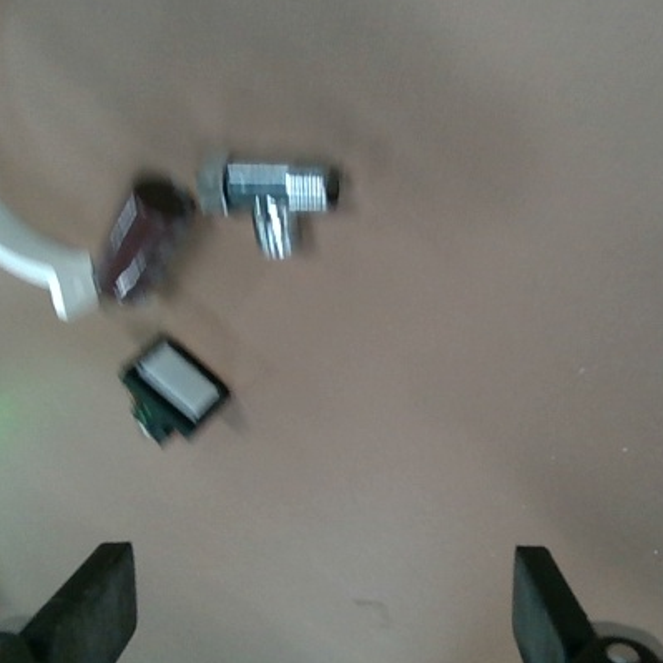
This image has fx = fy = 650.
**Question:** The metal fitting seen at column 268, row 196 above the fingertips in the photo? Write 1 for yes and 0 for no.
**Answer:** 1

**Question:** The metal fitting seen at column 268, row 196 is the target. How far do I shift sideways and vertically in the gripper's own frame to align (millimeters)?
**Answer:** left: 29, then up: 110

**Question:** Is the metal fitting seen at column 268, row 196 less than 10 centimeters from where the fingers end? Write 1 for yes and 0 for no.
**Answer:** 0

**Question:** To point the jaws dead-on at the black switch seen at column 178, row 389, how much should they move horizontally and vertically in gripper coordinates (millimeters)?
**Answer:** left: 86, then up: 20

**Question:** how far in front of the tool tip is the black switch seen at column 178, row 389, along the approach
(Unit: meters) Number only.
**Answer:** 0.173

